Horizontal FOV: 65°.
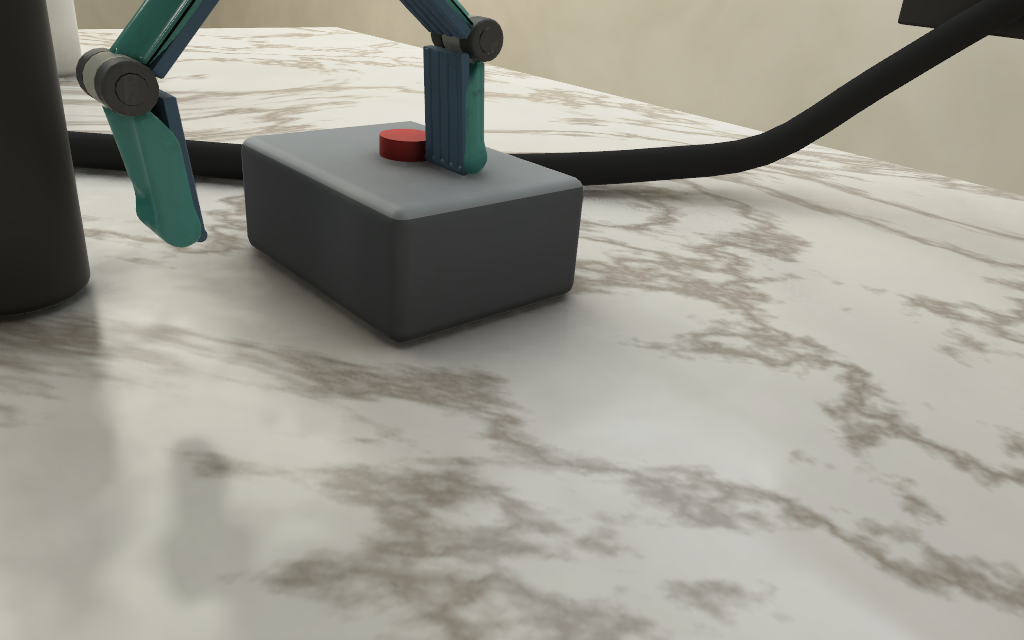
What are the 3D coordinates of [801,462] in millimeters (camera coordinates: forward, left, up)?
(235, -84, -41)

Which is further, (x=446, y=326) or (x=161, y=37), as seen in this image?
(x=446, y=326)

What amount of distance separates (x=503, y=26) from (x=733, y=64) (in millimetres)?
1157

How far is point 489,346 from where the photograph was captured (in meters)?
0.29

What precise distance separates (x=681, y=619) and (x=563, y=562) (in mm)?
30

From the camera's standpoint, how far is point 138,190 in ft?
0.79

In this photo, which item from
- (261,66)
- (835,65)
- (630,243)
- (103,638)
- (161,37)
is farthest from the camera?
(835,65)

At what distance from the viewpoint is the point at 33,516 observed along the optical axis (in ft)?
0.63

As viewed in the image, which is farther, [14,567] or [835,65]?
[835,65]

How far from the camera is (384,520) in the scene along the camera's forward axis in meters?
0.20

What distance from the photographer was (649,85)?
287.5 centimetres

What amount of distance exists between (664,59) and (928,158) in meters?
0.97

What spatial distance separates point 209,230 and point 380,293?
139 millimetres

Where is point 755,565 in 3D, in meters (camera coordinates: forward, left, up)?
(0.194, -0.058, -0.059)

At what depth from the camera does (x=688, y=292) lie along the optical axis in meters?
0.35

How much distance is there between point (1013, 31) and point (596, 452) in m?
0.41

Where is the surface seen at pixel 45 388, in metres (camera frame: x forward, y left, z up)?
(0.242, 0.140, -0.021)

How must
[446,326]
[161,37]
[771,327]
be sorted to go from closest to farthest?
[161,37] → [446,326] → [771,327]

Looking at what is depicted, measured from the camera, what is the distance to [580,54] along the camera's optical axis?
10.138 ft

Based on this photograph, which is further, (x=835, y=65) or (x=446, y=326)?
(x=835, y=65)

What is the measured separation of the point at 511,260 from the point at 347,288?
0.06 meters

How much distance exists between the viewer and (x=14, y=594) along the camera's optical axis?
16.9cm

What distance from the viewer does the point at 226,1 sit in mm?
5374
